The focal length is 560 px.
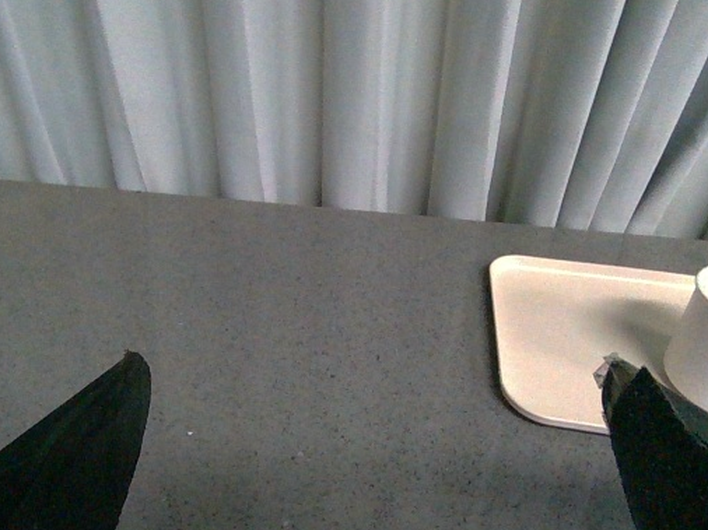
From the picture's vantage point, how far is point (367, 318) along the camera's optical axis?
0.506 metres

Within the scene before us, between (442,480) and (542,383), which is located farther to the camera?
(542,383)

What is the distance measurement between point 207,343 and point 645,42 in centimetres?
48.3

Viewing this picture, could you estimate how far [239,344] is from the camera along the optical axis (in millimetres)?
465

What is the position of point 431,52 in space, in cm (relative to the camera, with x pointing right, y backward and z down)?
(8.4, -60.6, -23.1)

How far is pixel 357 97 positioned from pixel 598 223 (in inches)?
12.62

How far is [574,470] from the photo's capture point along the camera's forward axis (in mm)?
377

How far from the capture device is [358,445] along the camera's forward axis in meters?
0.384

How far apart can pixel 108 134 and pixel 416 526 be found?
1.831ft

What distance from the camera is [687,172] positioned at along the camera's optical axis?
619mm

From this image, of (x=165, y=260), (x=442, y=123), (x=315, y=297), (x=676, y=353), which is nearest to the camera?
(x=676, y=353)

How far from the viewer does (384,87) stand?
605 mm

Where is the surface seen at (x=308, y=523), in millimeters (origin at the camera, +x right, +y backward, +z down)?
(-27, -333, 154)

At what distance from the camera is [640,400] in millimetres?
92

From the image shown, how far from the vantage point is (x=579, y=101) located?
577mm

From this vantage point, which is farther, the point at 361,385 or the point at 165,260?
the point at 165,260

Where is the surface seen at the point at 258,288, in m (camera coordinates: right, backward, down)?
(-0.093, -0.538, 0.023)

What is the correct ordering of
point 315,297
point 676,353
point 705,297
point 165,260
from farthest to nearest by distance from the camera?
point 165,260, point 315,297, point 676,353, point 705,297

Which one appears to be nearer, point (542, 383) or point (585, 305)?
point (542, 383)

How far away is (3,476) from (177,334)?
1.377ft

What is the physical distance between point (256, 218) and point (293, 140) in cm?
10.6

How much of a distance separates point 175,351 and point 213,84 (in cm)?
31.9

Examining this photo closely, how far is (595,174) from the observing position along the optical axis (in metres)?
0.627
